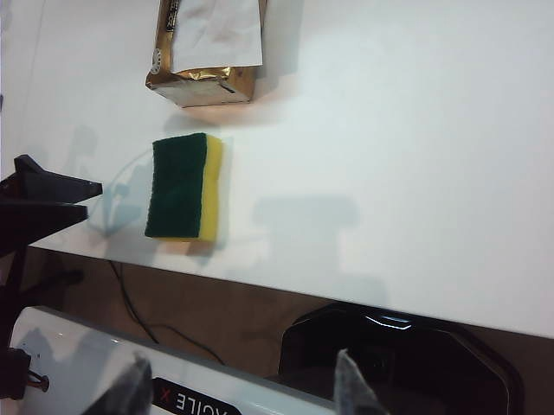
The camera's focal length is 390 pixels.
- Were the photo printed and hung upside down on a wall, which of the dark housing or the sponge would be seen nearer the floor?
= the sponge
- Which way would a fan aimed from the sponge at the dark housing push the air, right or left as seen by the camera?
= right
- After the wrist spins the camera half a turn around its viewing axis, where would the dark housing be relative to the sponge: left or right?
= left
